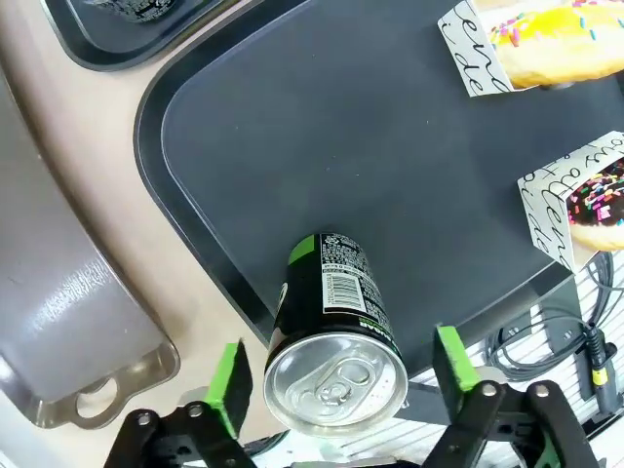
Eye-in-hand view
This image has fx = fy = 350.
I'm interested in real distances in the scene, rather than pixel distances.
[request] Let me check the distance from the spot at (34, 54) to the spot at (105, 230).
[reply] Just about 15.5 cm.
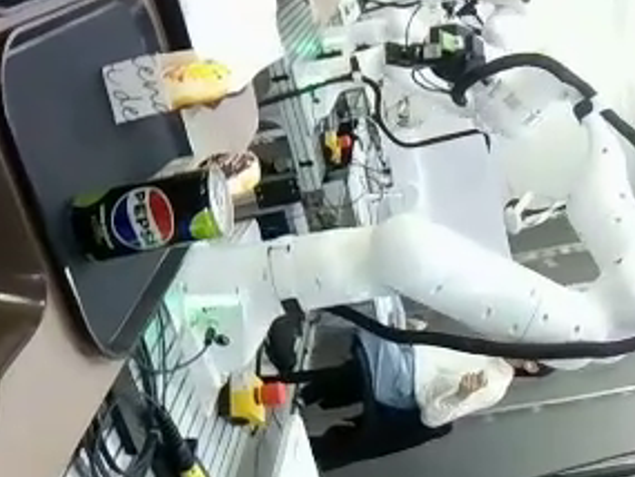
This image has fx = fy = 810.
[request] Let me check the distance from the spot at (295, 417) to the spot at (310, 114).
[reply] Just about 149.0 cm.
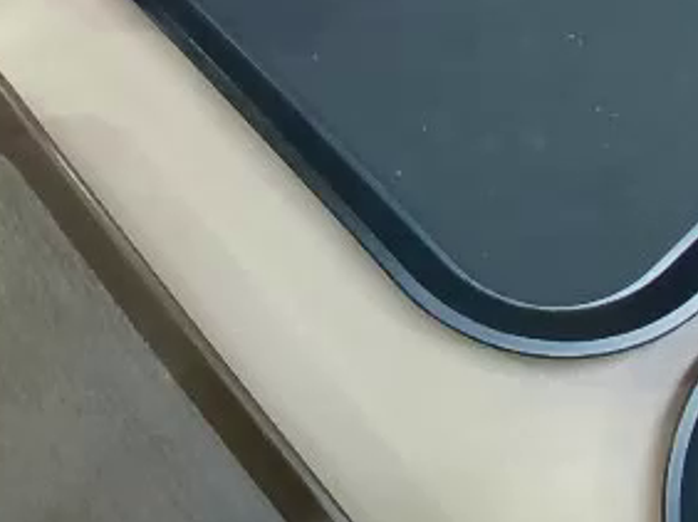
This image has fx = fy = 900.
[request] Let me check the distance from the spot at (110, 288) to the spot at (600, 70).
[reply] Just about 15.7 cm.
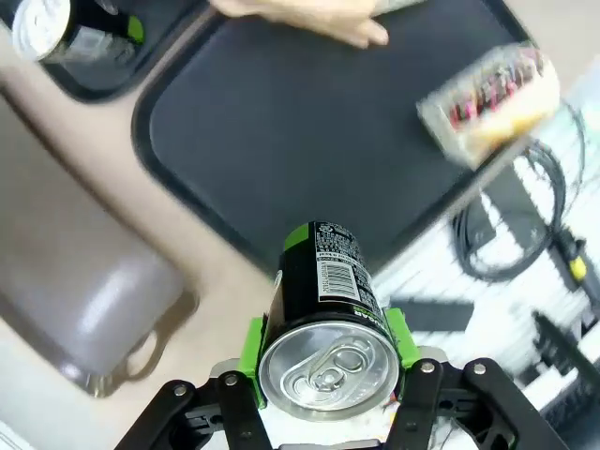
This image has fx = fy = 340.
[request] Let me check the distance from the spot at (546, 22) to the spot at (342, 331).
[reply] Just about 35.4 cm.
